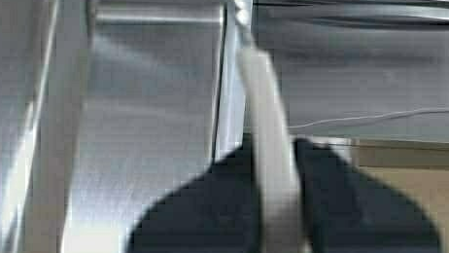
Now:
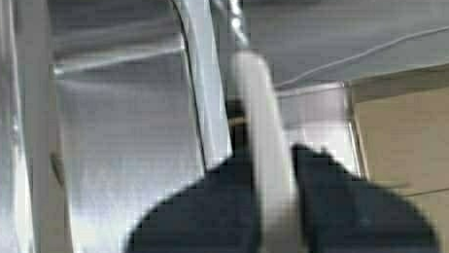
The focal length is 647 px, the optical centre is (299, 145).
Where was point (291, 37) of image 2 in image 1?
[308, 87]
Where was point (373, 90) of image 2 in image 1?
[379, 158]
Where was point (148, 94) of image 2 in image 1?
[174, 63]
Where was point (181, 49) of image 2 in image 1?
[218, 22]
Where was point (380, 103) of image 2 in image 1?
[382, 173]
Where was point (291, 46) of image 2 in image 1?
[306, 95]
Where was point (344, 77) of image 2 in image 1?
[352, 134]
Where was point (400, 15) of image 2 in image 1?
[421, 88]
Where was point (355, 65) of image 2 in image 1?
[366, 127]
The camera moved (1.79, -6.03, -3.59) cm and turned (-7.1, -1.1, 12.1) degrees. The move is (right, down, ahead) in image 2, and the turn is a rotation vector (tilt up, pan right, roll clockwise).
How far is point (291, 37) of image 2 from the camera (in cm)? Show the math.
In image 1: (308, 87)
Lens distortion: small
With the camera's turn undone = (308, 87) rotated by (7.1, 1.1, -12.1) degrees = (299, 3)
Shift in y = 3 − 37 = -34 px
Pixels from centre = 3 − 145 = -142 px
Depth = (focal length × move down − pixels from centre × move ahead) / shift = (647 × (-6.03) − (-142) × (-3.59)) / (-34) = (-3901.41 − 509.78) / (-34) = -4411.19 / (-34) = 129.7 cm
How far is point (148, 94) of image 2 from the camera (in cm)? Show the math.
In image 1: (174, 63)
Lens distortion: small
With the camera's turn undone = (174, 63) rotated by (7.1, 1.1, -12.1) degrees = (161, 8)
Shift in y = 8 − 94 = -86 px
Pixels from centre = 8 − 145 = -137 px
Depth = (focal length × move down − pixels from centre × move ahead) / shift = (647 × (-6.03) − (-137) × (-3.59)) / (-86) = (-3901.41 − 491.83) / (-86) = -4393.24 / (-86) = 51.1 cm
